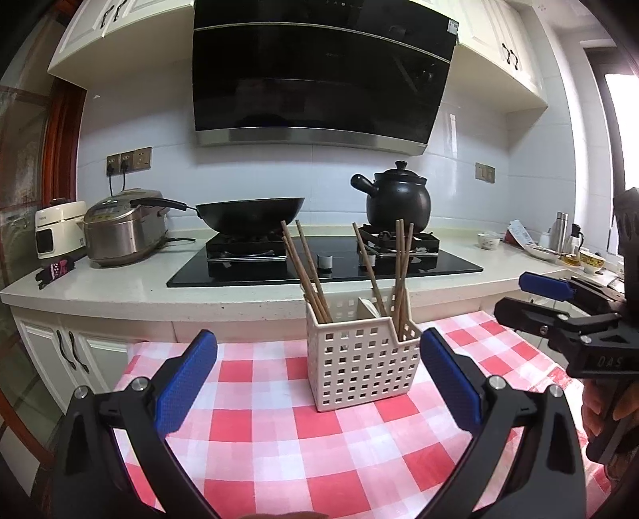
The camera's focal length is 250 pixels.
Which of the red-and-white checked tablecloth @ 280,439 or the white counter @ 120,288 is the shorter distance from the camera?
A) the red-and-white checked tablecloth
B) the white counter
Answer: A
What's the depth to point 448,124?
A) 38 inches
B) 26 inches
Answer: A
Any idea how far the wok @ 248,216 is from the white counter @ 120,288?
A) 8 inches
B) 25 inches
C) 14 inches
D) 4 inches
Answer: C
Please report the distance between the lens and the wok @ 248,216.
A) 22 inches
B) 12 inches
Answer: A
